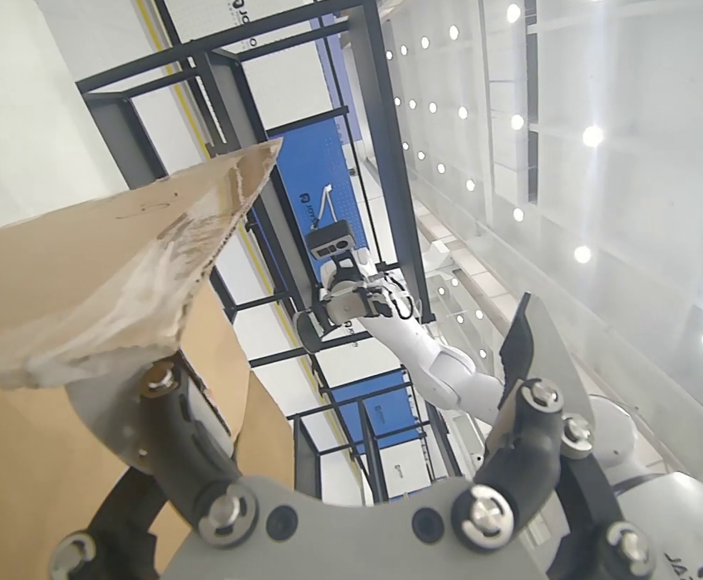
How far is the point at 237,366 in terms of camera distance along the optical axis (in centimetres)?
38.2

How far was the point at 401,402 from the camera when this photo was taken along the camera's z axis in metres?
3.221

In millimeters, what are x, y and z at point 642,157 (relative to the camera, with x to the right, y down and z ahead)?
(3239, -1471, 3563)

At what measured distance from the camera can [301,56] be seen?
2499 mm

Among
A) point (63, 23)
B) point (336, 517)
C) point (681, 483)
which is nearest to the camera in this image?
point (336, 517)

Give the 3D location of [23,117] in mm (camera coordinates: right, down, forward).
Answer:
(-362, -190, 351)

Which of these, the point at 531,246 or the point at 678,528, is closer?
the point at 678,528

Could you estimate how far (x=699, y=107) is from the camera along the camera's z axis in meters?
2.941

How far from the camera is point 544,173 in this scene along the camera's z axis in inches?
187.39

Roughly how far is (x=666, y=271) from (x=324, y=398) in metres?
4.281

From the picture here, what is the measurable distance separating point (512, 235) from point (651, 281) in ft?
7.057

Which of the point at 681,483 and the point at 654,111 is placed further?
the point at 654,111

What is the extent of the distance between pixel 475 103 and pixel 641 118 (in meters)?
2.412

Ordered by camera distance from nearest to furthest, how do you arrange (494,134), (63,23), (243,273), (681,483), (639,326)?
1. (681,483)
2. (63,23)
3. (243,273)
4. (639,326)
5. (494,134)

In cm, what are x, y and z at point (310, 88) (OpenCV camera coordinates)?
(-32.3, -158.3, 262.2)

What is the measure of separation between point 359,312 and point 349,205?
2762 millimetres

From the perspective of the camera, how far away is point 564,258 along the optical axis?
499.8 cm

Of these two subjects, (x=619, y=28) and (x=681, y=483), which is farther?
(x=619, y=28)

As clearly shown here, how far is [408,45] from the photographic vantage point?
579.7 centimetres

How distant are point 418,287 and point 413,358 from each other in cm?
37.1

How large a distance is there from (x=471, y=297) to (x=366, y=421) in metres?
4.957

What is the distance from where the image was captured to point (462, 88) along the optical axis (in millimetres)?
5310

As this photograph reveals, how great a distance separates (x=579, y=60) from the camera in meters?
3.723
